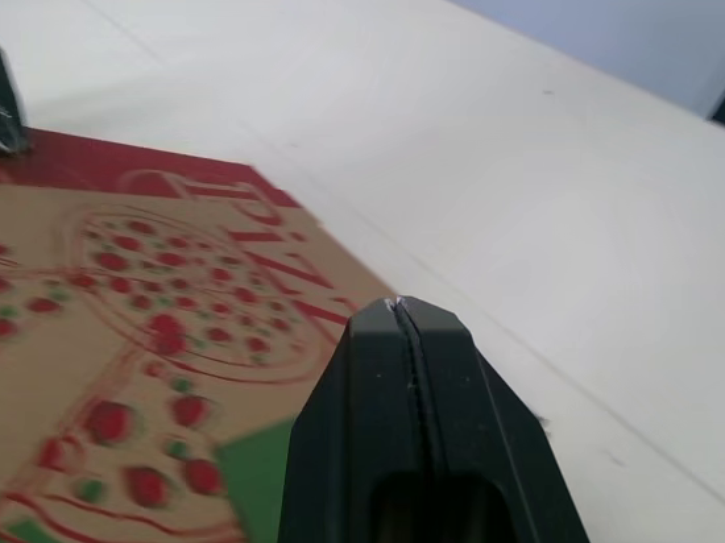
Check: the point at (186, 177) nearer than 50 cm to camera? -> Yep.
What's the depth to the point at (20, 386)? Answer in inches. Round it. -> 4 in.
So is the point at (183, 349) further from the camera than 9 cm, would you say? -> Yep.
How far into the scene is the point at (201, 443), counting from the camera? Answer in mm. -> 124 mm.
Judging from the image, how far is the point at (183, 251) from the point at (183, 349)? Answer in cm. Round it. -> 6 cm.
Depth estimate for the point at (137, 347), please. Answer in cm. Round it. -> 14 cm.
